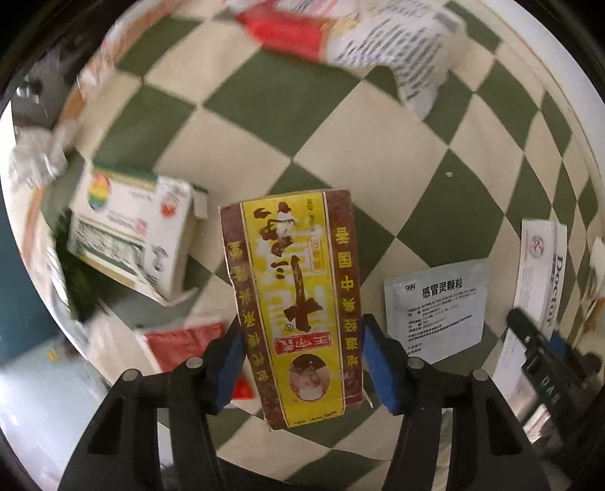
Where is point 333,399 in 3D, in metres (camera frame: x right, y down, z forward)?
(0.020, 0.087, 0.116)

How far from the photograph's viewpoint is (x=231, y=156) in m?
0.147

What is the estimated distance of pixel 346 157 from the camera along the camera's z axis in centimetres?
14.8

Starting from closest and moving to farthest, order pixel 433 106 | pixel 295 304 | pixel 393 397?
pixel 393 397, pixel 295 304, pixel 433 106

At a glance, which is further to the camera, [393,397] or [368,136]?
[368,136]

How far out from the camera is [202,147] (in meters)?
0.145

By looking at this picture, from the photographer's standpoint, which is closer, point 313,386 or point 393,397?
point 393,397

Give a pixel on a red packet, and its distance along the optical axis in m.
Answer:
(181,344), 0.156 m

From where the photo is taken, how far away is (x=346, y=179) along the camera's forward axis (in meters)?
0.151

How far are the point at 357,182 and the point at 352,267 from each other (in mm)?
70

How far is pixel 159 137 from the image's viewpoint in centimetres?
14.3

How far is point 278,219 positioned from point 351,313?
2.36 inches

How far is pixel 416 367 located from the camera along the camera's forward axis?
7.2cm

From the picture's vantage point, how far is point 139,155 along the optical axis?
0.472ft

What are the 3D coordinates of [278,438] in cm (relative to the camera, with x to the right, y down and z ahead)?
(-2.2, 18.7, 17.5)

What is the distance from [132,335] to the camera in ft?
0.532

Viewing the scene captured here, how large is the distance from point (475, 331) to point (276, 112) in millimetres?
263

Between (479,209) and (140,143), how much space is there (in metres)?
0.305

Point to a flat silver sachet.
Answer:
(435, 314)

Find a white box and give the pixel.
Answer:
(132, 234)

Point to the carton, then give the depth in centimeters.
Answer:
(292, 302), 11.0 centimeters
